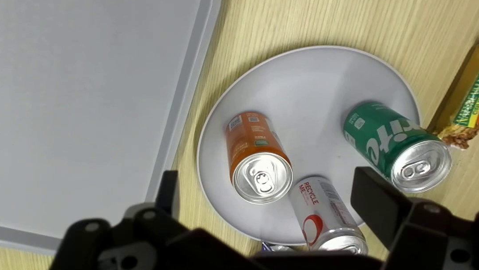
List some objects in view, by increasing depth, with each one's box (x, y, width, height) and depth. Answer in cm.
- green soda can: [343, 102, 109, 91]; 28.3 cm
- silver soda can: [225, 112, 68, 92]; 28.7 cm
- silver soda can: [289, 176, 79, 79]; 33.5 cm
- gray round plate: [197, 46, 222, 199]; 36.2 cm

